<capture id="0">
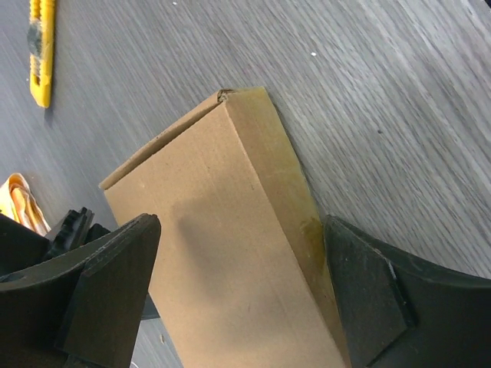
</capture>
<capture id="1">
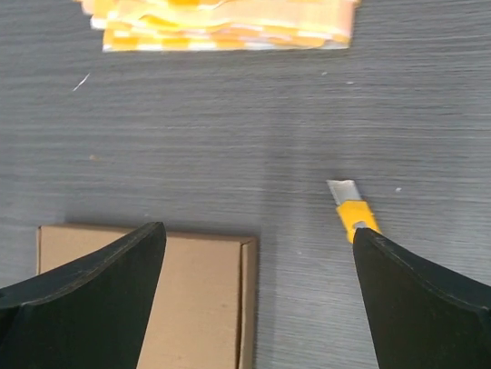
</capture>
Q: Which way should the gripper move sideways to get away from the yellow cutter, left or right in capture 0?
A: Right
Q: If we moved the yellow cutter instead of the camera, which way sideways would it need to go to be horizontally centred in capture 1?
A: Left
